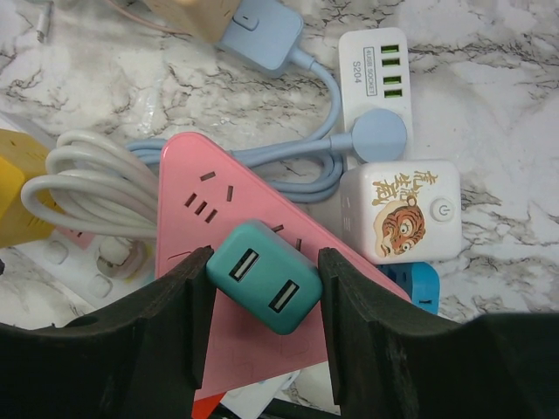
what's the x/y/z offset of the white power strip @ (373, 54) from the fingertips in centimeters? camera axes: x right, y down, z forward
(7.1, -13.0, 9.1)
